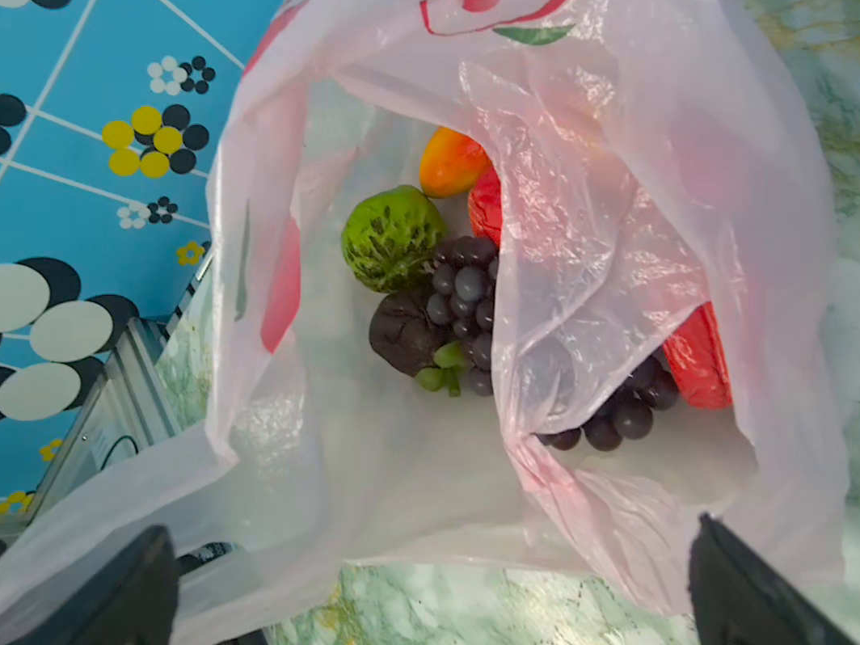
Q1. Is the mango @ (x=449, y=161) more than 2 centimeters from where the gripper's forward line would pass?
A1. Yes

Q2. to avoid bumping into the green fruit @ (x=391, y=238), should the gripper go left or right?
A2. Right

